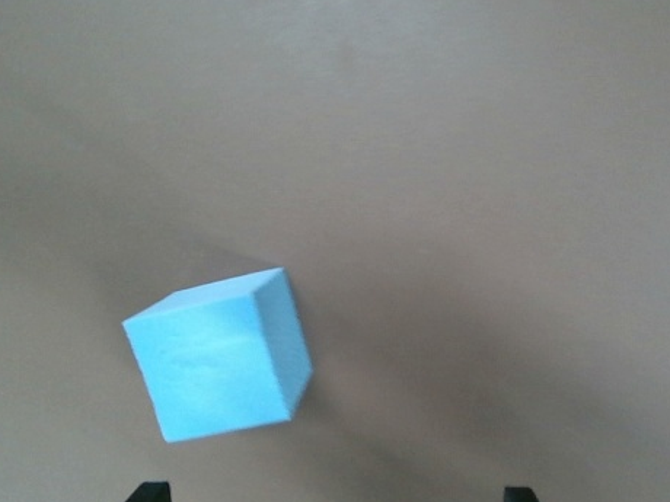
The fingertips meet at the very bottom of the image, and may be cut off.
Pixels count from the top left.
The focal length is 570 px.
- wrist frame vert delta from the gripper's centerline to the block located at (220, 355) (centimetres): 2.2 up
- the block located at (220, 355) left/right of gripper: left
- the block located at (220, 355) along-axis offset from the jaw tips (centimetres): 8.4
